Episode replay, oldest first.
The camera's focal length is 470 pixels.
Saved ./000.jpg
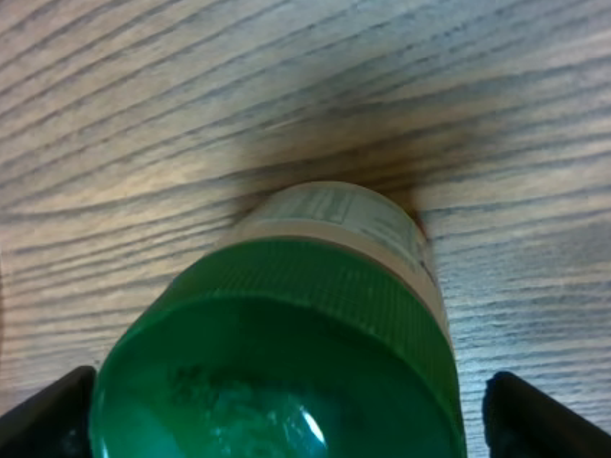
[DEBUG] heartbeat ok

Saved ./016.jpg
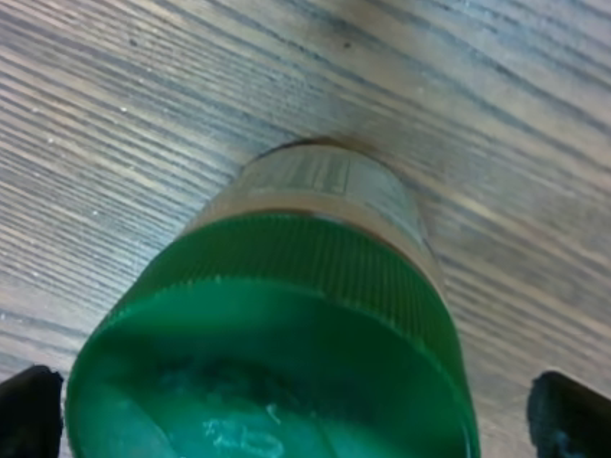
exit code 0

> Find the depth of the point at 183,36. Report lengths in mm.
131
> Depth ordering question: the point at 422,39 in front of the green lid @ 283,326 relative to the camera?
no
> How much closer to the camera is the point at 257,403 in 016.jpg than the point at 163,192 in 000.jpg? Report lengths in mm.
97
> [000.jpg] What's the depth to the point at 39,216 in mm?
172
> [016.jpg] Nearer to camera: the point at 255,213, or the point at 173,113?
point at 255,213
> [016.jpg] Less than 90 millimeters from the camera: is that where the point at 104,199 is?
no
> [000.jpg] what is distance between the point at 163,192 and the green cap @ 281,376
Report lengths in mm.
106
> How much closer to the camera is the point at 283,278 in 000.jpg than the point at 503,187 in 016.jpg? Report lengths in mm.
63
